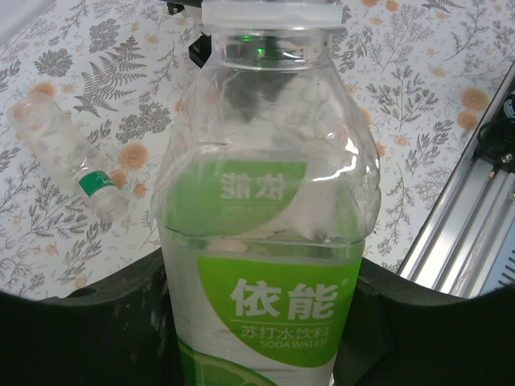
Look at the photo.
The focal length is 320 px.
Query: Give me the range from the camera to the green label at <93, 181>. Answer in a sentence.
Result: The range from the camera to the green label at <93, 181> is 38 cm.
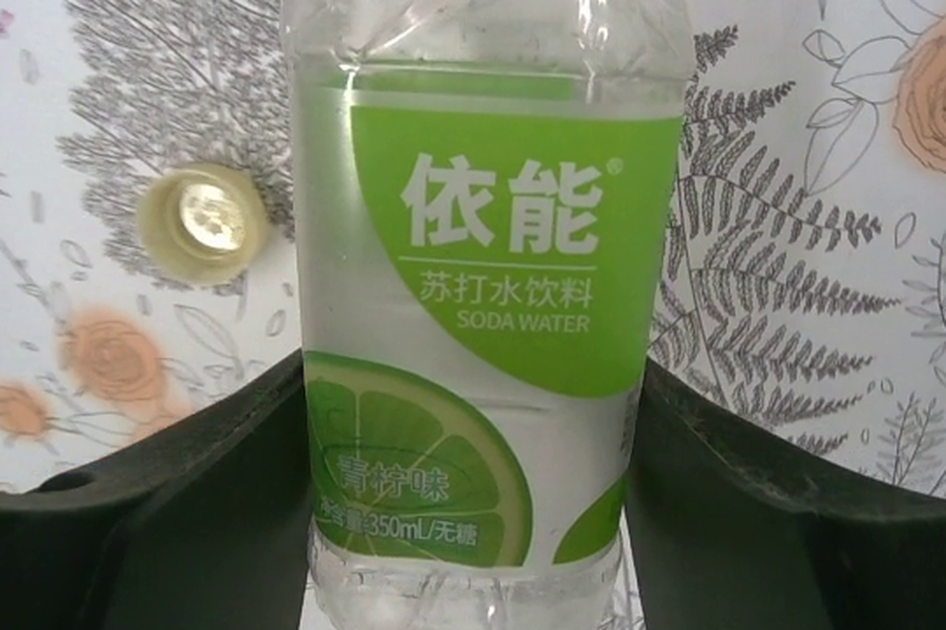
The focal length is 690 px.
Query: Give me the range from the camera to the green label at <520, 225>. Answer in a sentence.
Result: The range from the camera to the green label at <520, 225> is 10 cm.
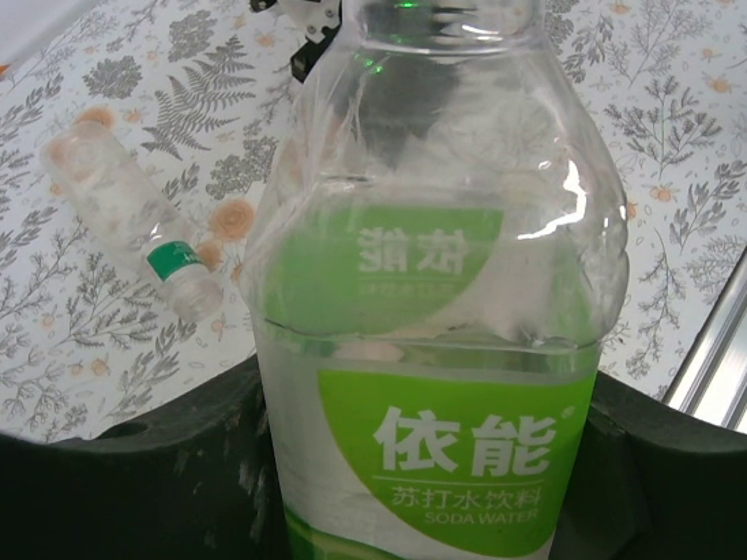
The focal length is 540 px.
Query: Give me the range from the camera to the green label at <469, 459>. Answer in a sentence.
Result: The range from the camera to the green label at <469, 459> is 8 cm.
